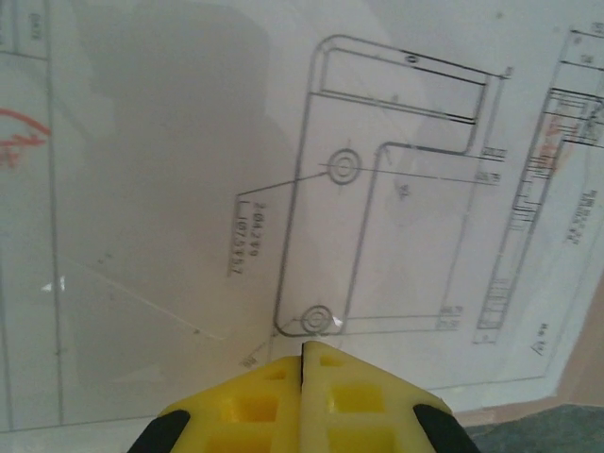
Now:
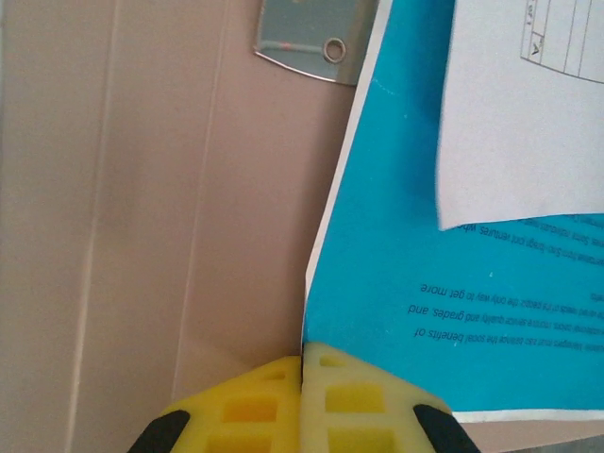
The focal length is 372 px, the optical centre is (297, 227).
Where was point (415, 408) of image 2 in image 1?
on the gripper
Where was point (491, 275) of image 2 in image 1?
out of view
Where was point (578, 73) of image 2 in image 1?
out of view
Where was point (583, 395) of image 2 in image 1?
out of view
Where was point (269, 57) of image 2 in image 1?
out of view
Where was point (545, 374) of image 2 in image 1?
out of view
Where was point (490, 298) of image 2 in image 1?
out of view
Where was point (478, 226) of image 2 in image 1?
out of view
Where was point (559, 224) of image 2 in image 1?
out of view
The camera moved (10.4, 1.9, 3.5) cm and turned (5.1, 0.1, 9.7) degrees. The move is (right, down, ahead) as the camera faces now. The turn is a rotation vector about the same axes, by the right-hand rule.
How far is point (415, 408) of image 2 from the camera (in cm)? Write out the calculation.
Match in image 1: it moves with the camera, so can't triangulate
Depth ~ 6.5 cm
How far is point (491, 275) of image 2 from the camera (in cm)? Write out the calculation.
Match in image 1: out of view, so can't triangulate
Depth ~ 12.2 cm
